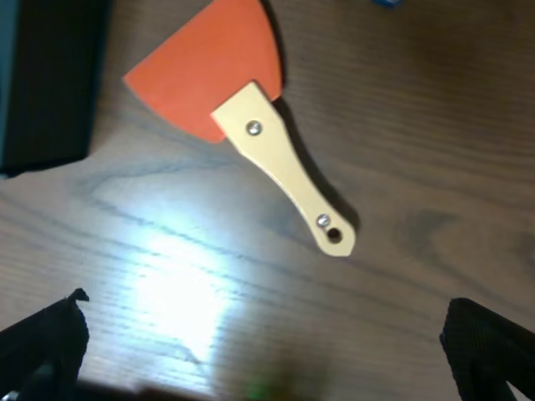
pointing line of jaws within 4 centimetres of the wooden handle at (247,118) yes
Looking down the gripper's axis, how far ahead of the tips is the wooden handle at (247,118)? Tell me briefly. 16.5 centimetres in the pointing direction.
